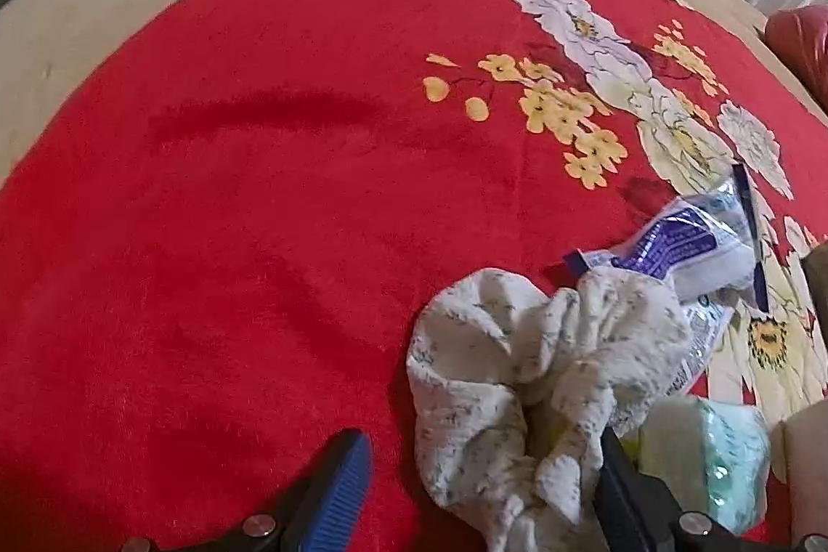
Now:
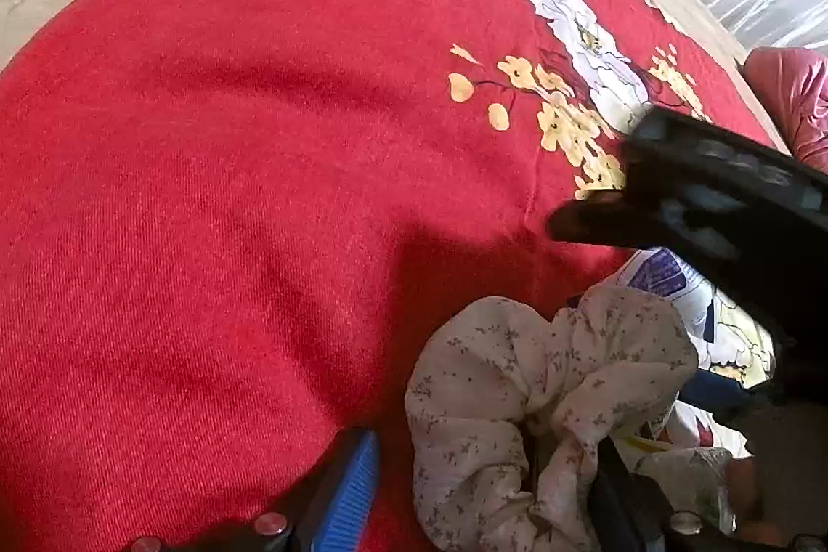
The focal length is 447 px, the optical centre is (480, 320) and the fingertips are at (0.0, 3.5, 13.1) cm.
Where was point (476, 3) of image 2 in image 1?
[455, 12]
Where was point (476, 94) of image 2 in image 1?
[452, 92]
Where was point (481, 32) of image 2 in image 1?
[460, 37]
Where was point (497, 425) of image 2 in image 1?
[497, 389]
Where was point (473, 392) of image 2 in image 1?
[473, 358]
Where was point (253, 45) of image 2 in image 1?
[246, 84]
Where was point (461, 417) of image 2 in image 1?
[463, 380]
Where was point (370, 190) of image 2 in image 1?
[356, 191]
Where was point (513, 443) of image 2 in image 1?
[512, 406]
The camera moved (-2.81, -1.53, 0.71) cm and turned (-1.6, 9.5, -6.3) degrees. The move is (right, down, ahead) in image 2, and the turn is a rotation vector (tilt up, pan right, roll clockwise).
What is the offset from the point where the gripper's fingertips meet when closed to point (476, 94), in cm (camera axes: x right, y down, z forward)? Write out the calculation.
Same point in image 1: (452, 92)
Lens distortion: significant, but it mostly cancels in the depth
Corrected for the turn = (452, 92) rotated by (1.6, -9.5, 6.3) degrees = (402, 65)
Disparity in x = 402 - 476 = -74 px
Pixels from centre = 402 - 480 = -78 px
Depth = (focal length * move right - pixels from centre * move ahead) / disparity = (447 * (-2.81) - (-78) * 0.71) / (-74) = (-1256.07 - (-55.38)) / (-74) = -1200.69 / (-74) = 16.2 cm
Right of the camera ≈ -0.2 cm
Down from the camera ≈ -9.0 cm
Offset = (right, down, depth) - fingertips = (-0.2, -9.0, 16.2) - (0.0, 3.5, 13.1) = (-0.2, -12.5, 3.1) cm
Between the fingers? no
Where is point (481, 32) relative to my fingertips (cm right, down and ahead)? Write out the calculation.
Same point in image 1: (460, 37)
Lens distortion: significant, but it mostly cancels in the depth
Corrected for the turn = (460, 37) rotated by (1.6, -9.5, 6.3) degrees = (417, 10)
Disparity in x = 417 - 481 = -64 px
Pixels from centre = 417 - 480 = -63 px
Depth = (focal length * move right - pixels from centre * move ahead) / disparity = (447 * (-2.81) - (-63) * 0.71) / (-64) = (-1256.07 - (-44.73)) / (-64) = -1211.34 / (-64) = 18.9 cm
Right of the camera ≈ 0.0 cm
Down from the camera ≈ -14.3 cm
Offset = (right, down, depth) - fingertips = (0.0, -14.3, 18.9) - (0.0, 3.5, 13.1) = (0.0, -17.8, 5.8) cm
Between the fingers? no
